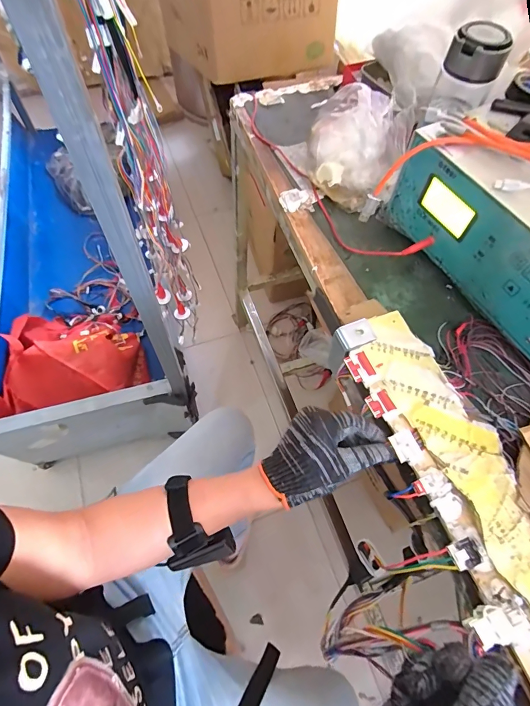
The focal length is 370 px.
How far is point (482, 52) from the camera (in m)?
0.43
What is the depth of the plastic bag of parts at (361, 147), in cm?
53.2
